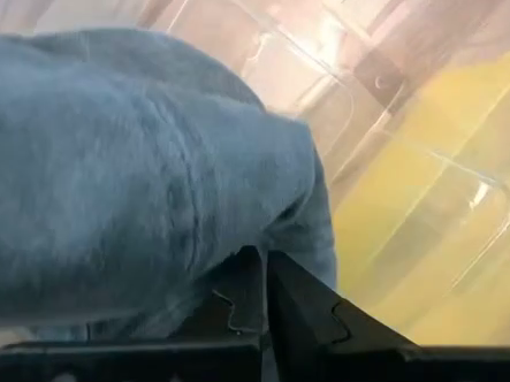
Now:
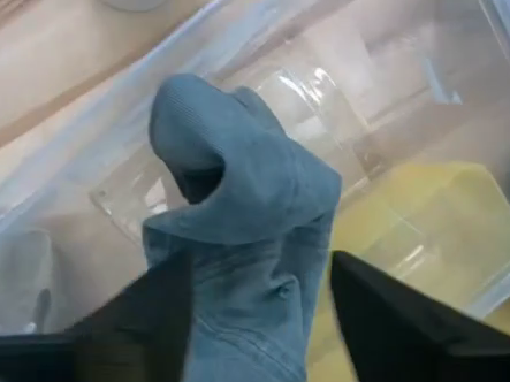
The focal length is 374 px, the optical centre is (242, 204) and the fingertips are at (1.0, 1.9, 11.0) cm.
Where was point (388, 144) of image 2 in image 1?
[405, 55]
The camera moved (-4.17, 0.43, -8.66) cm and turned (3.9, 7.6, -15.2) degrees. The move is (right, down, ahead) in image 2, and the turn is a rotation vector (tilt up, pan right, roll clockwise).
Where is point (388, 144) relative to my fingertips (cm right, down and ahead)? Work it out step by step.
Same point in image 1: (405, 55)
Lens distortion: small
With the camera's turn undone = (405, 55) rotated by (-3.9, -7.6, 15.2) degrees = (374, 128)
Parallax in y = 128 - 144 = -16 px
Pixels from centre = 128 - 204 = -76 px
Depth = (focal length · move down - pixels from centre · move ahead) / parallax = (374 · 0.43 - (-76) · (-8.66)) / (-16) = (160.82 - 658.16) / (-16) = -497.34 / (-16) = 31.1 cm
Right of the camera = (x - centre x) · depth / focal length = (388 - 242) · 31.1 / 374 = 12.1 cm
Down from the camera = (y - centre y) · depth / focal length = (144 - 204) · 31.1 / 374 = -5.0 cm
Offset = (right, down, depth) - fingertips = (12.1, -5.0, 31.1) - (1.0, 1.9, 11.0) = (11.1, -6.9, 20.1) cm
Between the fingers? no
